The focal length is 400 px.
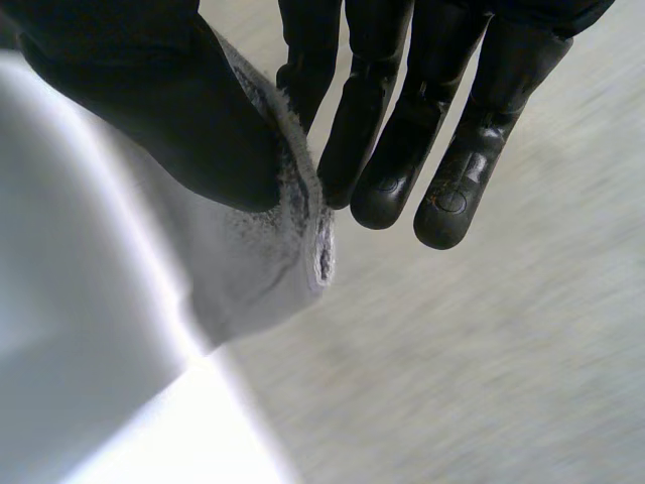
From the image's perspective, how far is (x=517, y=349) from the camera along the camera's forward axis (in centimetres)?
56.4

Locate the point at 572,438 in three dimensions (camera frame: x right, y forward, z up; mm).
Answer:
(358, 553, -281)

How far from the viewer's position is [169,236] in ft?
2.031

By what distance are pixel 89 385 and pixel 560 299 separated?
0.606 meters

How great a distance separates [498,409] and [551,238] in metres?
0.257

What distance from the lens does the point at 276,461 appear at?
59.5cm

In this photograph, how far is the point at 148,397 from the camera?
1.563 feet

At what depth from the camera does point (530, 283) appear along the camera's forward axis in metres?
0.564

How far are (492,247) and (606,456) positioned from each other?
32.8cm

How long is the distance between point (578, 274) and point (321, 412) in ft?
1.370

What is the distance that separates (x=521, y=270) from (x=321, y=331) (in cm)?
30.1

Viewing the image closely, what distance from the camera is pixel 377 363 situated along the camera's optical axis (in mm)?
584

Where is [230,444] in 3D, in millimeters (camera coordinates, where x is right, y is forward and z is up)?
(-131, 583, -303)

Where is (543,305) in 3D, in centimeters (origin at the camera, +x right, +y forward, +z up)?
(32.0, 56.1, -9.4)

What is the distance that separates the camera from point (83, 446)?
38.3 centimetres

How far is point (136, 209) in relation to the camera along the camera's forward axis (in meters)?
0.623

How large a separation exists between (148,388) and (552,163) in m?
0.623

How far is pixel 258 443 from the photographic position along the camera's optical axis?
59.9 cm
